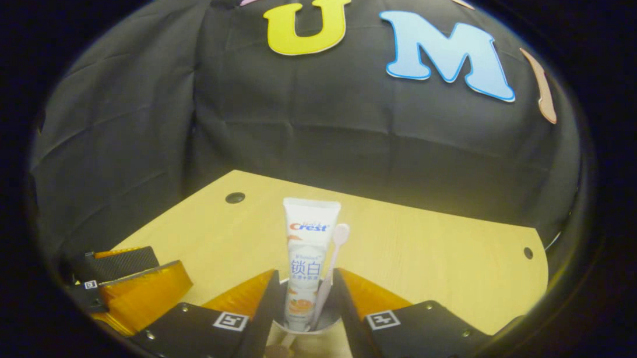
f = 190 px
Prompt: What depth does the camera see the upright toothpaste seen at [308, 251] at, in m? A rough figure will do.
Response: 0.11 meters

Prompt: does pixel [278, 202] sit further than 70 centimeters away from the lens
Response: no

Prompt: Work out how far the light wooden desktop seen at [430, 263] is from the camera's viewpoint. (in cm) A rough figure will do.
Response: 27 centimeters

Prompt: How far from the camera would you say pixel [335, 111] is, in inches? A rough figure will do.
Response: 20 inches

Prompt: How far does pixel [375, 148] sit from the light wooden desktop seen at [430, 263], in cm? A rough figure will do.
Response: 37 centimeters

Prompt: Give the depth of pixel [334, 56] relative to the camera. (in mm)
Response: 444 millimeters

